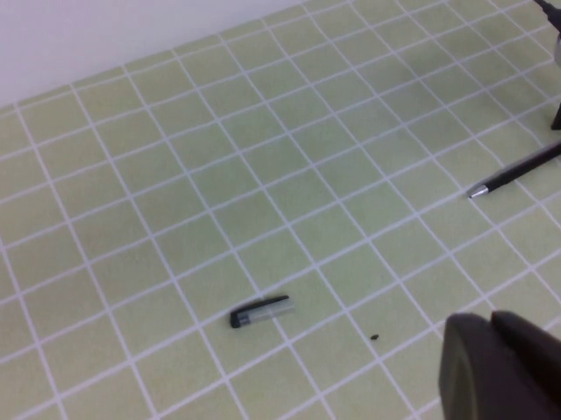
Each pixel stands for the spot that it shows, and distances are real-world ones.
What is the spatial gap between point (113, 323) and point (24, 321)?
0.061 m

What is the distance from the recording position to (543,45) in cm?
56.8

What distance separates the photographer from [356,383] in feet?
1.176

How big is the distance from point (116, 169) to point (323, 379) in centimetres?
23.6

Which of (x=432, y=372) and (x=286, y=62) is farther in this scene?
(x=286, y=62)

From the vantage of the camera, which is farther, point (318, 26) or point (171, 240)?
point (318, 26)

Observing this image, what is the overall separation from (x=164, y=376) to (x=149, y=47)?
0.306 metres

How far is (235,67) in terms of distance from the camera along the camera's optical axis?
1.688 ft

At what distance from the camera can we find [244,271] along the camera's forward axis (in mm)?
397

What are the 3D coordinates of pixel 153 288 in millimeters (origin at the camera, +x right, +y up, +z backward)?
(-89, -48, -385)

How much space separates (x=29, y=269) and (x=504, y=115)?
1.422ft

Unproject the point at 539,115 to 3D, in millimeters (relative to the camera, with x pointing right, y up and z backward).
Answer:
(249, 102, -510)

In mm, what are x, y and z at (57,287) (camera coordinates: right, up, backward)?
(-157, -47, -381)

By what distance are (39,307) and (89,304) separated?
0.113 feet

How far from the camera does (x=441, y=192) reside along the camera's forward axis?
45.1 centimetres

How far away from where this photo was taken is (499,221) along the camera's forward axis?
438 millimetres

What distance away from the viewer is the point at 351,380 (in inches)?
14.16

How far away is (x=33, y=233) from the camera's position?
1.328 ft

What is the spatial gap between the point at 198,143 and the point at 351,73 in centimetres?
17.4

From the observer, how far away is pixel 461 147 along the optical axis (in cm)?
48.1
